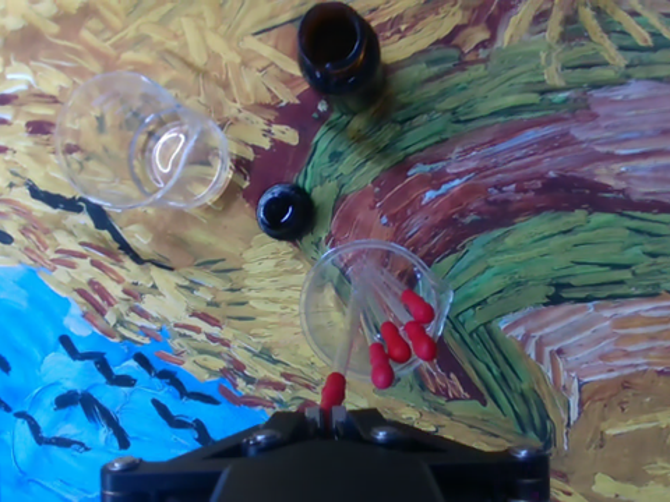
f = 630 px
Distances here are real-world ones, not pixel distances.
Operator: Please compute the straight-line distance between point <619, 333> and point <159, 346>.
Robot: 350 millimeters.
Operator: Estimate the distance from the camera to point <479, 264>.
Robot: 473 millimeters.
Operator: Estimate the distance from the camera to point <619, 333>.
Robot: 463 millimeters.
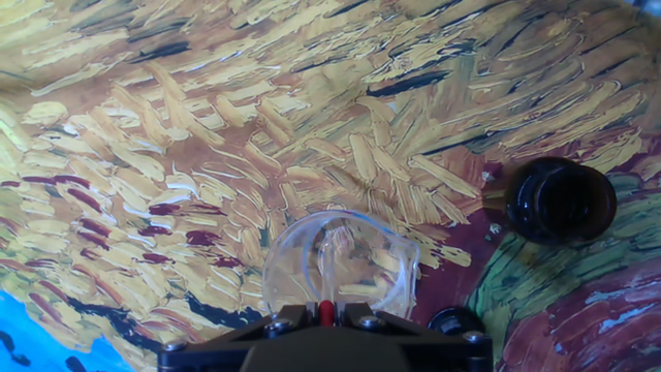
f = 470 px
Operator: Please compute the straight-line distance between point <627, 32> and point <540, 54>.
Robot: 64 millimeters.
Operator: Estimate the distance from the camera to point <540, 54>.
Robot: 352 millimeters.
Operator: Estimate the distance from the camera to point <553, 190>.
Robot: 257 millimeters.
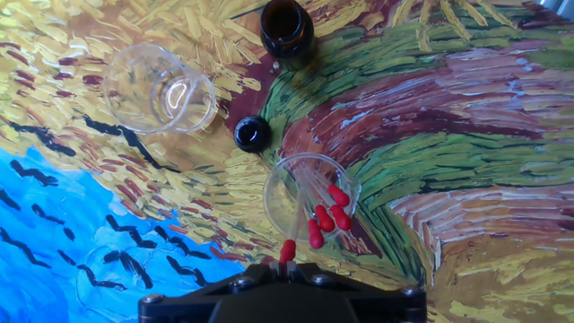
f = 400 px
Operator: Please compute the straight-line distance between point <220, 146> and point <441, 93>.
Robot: 266 millimeters.
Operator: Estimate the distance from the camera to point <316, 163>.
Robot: 481 millimeters.
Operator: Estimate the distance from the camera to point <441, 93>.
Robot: 464 millimeters.
